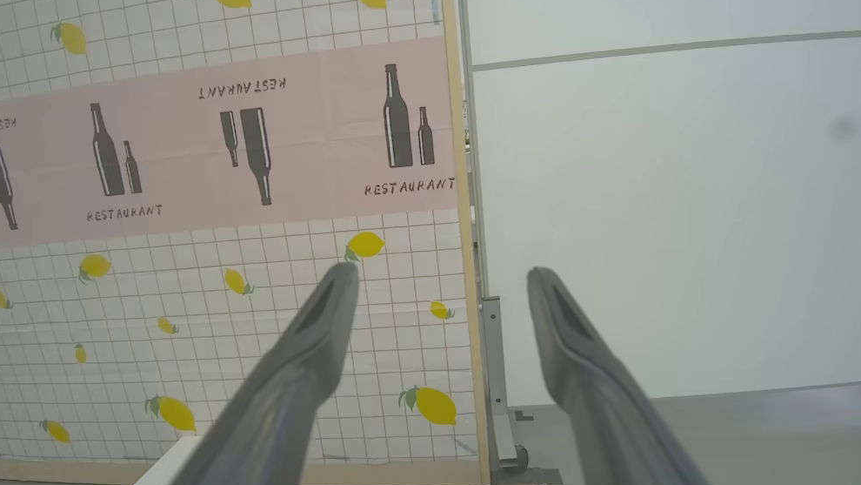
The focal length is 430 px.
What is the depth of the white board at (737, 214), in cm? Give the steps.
Real span ≈ 78.6 cm
Edge pixels: (726, 48), (750, 389)
Span in the image = √((750 - 726)² + (389 - 48)²) = 342 px
Distance from the camera = focal length × real span / span in the image = 430 × 78.6 / 342 = 98.8 cm
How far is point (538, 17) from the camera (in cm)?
90.8
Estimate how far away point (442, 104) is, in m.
0.782
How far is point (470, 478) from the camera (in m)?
0.917
